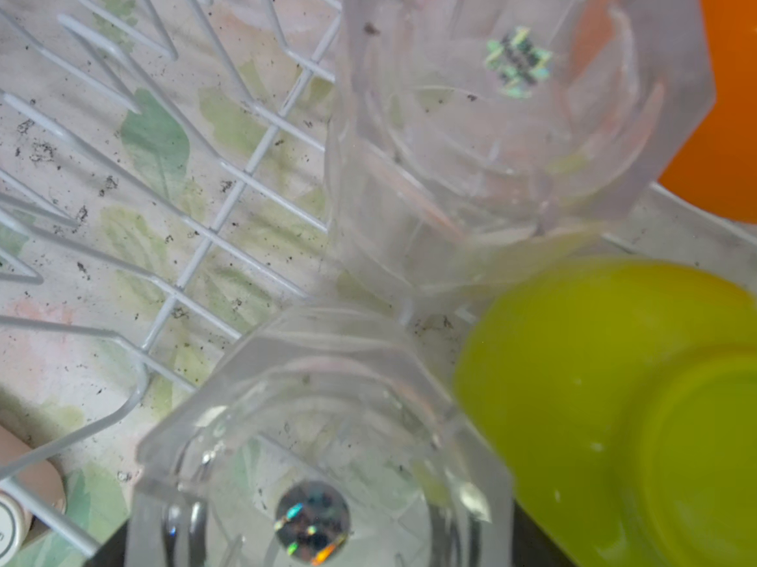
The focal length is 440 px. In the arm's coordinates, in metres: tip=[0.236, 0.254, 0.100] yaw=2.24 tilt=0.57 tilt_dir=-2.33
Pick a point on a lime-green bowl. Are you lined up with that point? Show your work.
Lime-green bowl: at (676, 437)
Spot straight below the gripper: (343, 424)
Offset right in the image ≈ 0.071 m
Offset up in the image ≈ 0.019 m, ignoring height (the point only appears below the landing spot because of the viewpoint)
Image right, in the arm's axes = (cos(yaw), sin(yaw)) = (cos(2.24), sin(2.24)) = (-0.620, 0.784)
Image up, in the arm's axes = (-sin(yaw), cos(yaw)) = (-0.784, -0.620)
Move = offset right · image right + offset up · image up = 0.071 · (-0.620, 0.784) + 0.019 · (-0.784, -0.620) = (-0.059, 0.044) m
New position = tip + move = (0.236, 0.254) + (-0.059, 0.044) = (0.177, 0.298) m
Length of the move = √((-0.059)² + 0.044²) = 0.074 m
Lined up (within 0.02 m)? 0.074 ≥ 0.02, so no
